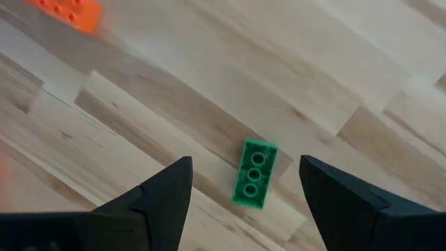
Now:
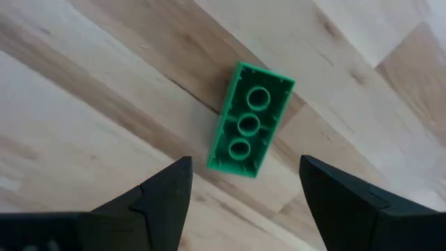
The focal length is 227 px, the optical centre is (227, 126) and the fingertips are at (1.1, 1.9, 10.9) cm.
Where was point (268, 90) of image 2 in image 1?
[264, 154]
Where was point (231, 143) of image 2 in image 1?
[245, 187]
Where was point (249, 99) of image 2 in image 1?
[252, 159]
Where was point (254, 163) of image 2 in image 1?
[261, 200]
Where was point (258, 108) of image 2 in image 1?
[258, 165]
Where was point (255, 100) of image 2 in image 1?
[256, 160]
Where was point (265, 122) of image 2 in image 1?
[265, 173]
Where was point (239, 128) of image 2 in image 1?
[248, 177]
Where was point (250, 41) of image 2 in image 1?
[253, 126]
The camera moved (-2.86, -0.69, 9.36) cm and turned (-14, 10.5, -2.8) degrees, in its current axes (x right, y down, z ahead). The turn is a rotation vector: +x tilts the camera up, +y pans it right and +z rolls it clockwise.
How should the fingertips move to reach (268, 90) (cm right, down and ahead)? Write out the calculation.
Match in image 1: (264, 154)
Lens distortion: small
Corrected for the turn = (264, 154) rotated by (14, -10.5, 2.8) degrees = (222, 99)
Shift in x = 222 - 268 = -46 px
Pixels from centre = 222 - 227 = -5 px
Depth = (focal length × move right - pixels from centre × move ahead) / shift = (227 × (-2.86) - (-5) × 9.36) / (-46) = (-649.22 - (-46.8)) / (-46) = -602.42 / (-46) = 13.1 cm
Right of the camera = (x - centre x) × depth / focal length = (268 - 227) × 13.1 / 227 = 2.4 cm
Down from the camera = (y - centre y) × depth / focal length = (90 - 126) × 13.1 / 227 = -2.1 cm
Offset = (right, down, depth) - fingertips = (2.4, -2.1, 13.1) - (1.1, 1.9, 10.9) = (1.3, -4.0, 2.2) cm
Would the fingertips close on that exact spot? no
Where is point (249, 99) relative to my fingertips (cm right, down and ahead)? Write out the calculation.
Match in image 1: (252, 159)
Lens distortion: small
Corrected for the turn = (252, 159) rotated by (14, -10.5, 2.8) degrees = (210, 103)
Shift in x = 210 - 249 = -39 px
Pixels from centre = 210 - 227 = -17 px
Depth = (focal length × move right - pixels from centre × move ahead) / shift = (227 × (-2.86) - (-17) × 9.36) / (-39) = (-649.22 - (-159.12)) / (-39) = -490.1 / (-39) = 12.6 cm
Right of the camera = (x - centre x) × depth / focal length = (249 - 227) × 12.6 / 227 = 1.2 cm
Down from the camera = (y - centre y) × depth / focal length = (99 - 126) × 12.6 / 227 = -1.5 cm
Offset = (right, down, depth) - fingertips = (1.2, -1.5, 12.6) - (1.1, 1.9, 10.9) = (0.1, -3.4, 1.7) cm
Would the fingertips close on that exact spot? no
